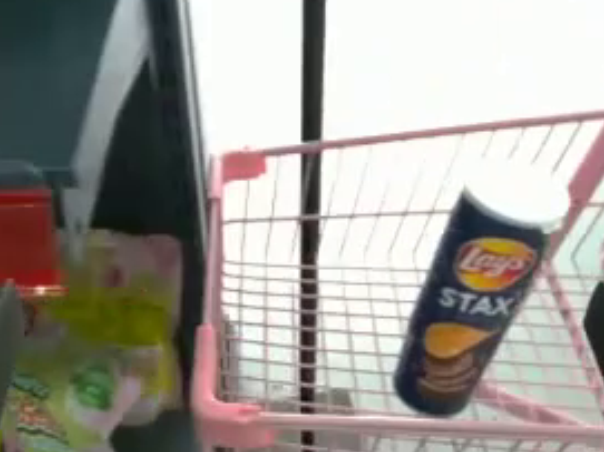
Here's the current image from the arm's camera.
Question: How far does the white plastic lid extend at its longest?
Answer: roughly 6.3 centimetres

